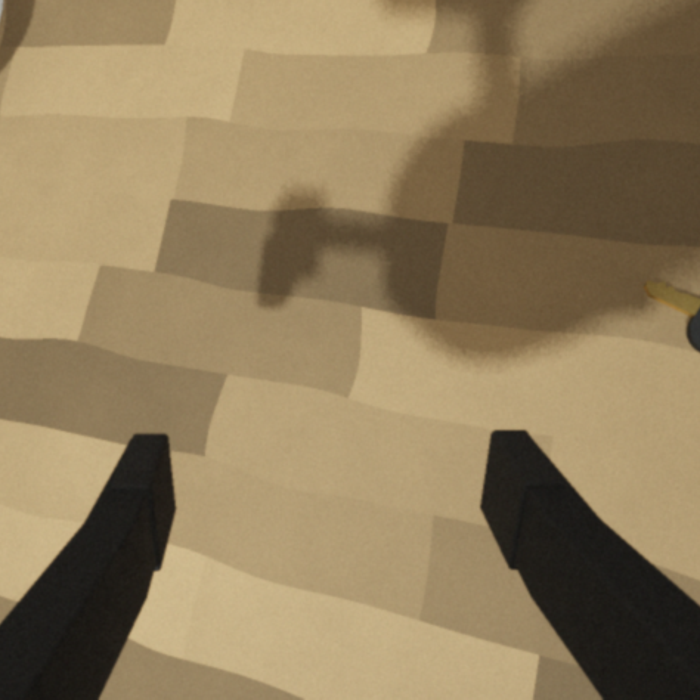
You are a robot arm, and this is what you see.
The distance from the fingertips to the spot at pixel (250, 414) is 10 cm.
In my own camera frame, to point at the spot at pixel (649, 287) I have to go up.
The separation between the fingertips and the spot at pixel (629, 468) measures 13 cm.
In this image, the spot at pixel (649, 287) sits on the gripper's right.
